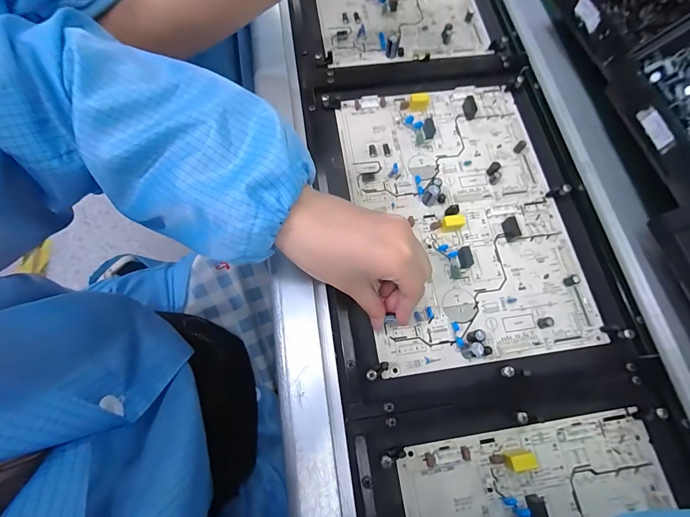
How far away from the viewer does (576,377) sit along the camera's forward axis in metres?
0.27

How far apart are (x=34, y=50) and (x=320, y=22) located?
30.4 cm

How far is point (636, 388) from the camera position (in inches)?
10.68

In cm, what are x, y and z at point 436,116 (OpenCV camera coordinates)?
(10.0, -15.5, 36.6)

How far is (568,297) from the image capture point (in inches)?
11.87

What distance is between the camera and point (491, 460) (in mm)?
255

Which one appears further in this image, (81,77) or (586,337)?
(586,337)

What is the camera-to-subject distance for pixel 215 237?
21.5 cm

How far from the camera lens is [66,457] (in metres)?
0.19

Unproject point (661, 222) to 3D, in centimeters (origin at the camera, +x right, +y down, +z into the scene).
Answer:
(26.4, -3.0, 28.0)

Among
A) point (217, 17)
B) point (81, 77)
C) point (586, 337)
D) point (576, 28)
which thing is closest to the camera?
point (81, 77)

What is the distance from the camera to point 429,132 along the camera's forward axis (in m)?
0.36

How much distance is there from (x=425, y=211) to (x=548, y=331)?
152 millimetres

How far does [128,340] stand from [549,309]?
35.9cm

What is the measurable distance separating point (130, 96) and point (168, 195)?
6.6 centimetres

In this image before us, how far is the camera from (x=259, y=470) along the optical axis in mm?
405

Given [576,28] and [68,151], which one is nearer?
[68,151]

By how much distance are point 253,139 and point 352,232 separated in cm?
8.9

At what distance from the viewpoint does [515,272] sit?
30.9 cm

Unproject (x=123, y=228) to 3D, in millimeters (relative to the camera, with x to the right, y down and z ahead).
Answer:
(-746, -99, 1125)

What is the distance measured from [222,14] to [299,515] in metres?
0.43

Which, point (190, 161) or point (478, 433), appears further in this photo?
point (478, 433)

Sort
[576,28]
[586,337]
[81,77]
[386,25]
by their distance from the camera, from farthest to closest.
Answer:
[386,25] > [576,28] > [586,337] > [81,77]
